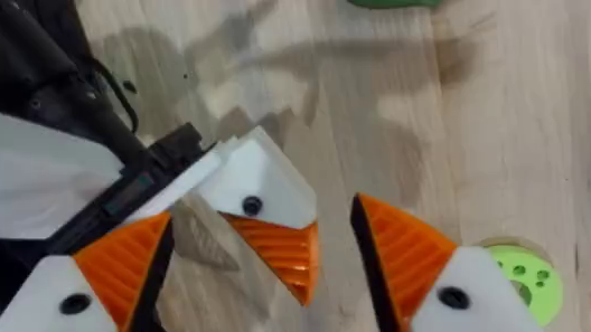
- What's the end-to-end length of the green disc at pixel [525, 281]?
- It's about 2.9 in long.
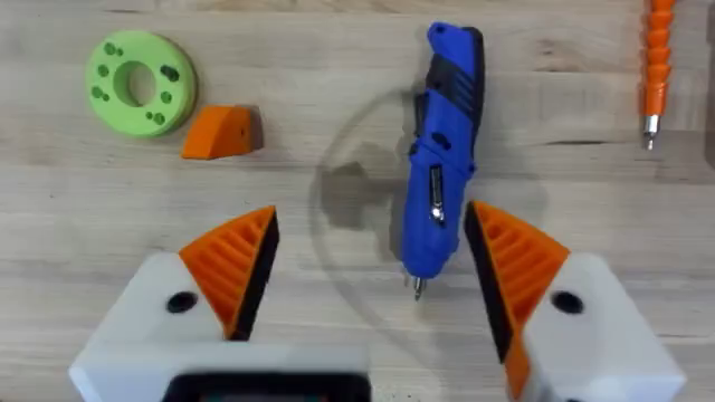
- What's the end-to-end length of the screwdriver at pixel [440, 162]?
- It's about 7.9 in long.
